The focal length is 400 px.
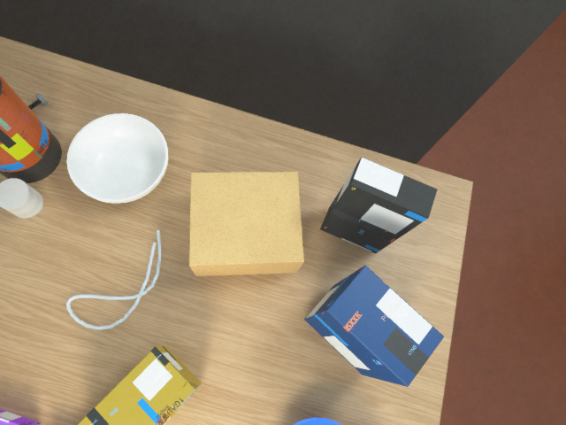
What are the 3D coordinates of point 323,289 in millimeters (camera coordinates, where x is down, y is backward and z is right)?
(109, -562, 57)

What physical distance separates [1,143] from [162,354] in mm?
313

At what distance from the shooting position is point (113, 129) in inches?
22.89

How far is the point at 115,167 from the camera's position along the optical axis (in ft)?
1.92

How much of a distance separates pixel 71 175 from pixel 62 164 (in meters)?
0.07

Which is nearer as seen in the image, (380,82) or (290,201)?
(290,201)

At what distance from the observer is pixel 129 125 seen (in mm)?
581

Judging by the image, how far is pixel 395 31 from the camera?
65.9cm

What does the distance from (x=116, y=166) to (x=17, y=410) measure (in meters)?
0.33

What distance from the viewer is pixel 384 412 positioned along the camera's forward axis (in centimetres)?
52.0

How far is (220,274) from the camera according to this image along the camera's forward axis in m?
0.55

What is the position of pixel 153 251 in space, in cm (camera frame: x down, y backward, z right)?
(5.4, -55.2, -17.9)

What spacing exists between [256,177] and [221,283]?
0.16 meters

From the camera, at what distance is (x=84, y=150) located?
0.57m

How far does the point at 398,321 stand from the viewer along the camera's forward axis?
0.40 meters

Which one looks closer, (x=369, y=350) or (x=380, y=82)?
(x=369, y=350)

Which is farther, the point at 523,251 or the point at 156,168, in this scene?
the point at 523,251
